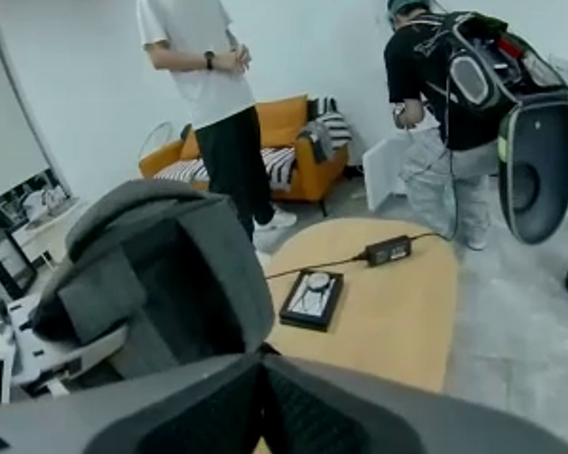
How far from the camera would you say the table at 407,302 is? 57.5 cm.
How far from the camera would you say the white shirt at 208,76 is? 109.5 cm.
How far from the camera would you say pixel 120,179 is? 281.5 cm.
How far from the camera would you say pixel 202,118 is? 117.4 cm.
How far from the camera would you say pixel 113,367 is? 22.3 cm.
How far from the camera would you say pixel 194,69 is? 104.9 cm.
